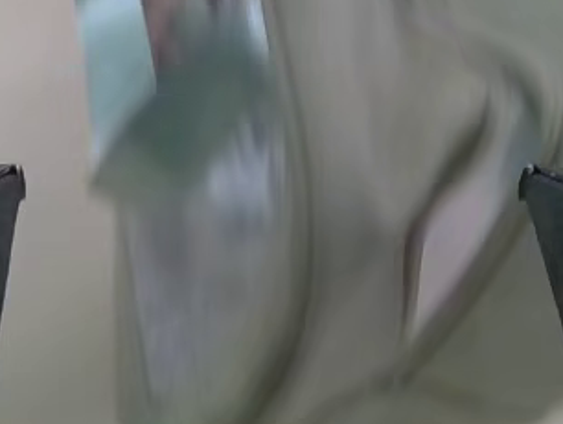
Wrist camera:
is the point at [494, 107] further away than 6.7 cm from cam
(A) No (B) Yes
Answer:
B
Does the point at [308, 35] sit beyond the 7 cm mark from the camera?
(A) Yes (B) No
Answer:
A
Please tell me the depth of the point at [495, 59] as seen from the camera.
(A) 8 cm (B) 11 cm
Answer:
B
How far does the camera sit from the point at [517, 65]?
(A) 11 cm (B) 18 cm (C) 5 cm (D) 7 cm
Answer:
A
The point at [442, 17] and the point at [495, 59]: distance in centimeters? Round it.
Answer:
1 cm
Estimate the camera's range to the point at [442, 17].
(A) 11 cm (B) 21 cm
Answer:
A
